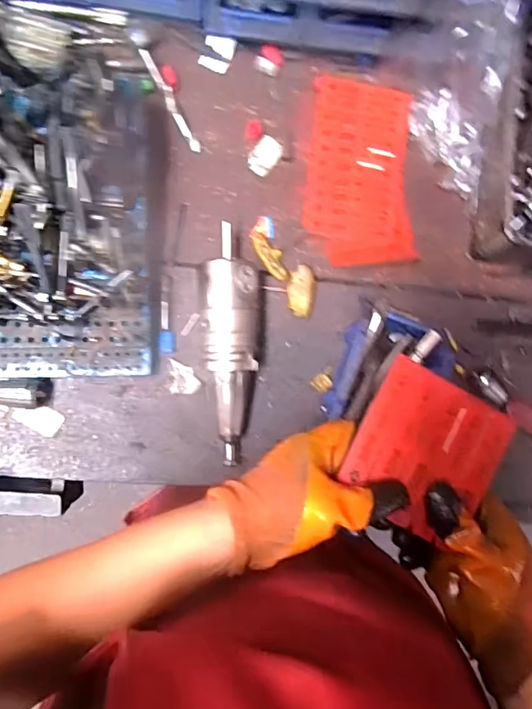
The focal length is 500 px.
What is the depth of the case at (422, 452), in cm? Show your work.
Opposite edges: (464, 390), (389, 519)
True span ≈ 11.6 cm
Span in pixels = √((464 − 389)² + (519 − 390)²) = 149 px
Depth = focal length × true span ÷ span in pixels = 500 × 11.6 ÷ 149 = 38.9 cm
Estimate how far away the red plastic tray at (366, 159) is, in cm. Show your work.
Opposite edges: (352, 78), (359, 267)
True span ≈ 21.3 cm
Span in pixels = √((359 − 352)² + (267 − 78)²) = 189 px
Depth = focal length × true span ÷ span in pixels = 500 × 21.3 ÷ 189 = 56.3 cm
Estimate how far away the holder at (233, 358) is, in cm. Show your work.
Opposite edges: (230, 223), (230, 466)
True span ≈ 25.7 cm
Span in pixels = 466 − 223 = 243 px
Depth = focal length × true span ÷ span in pixels = 500 × 25.7 ÷ 243 = 52.9 cm
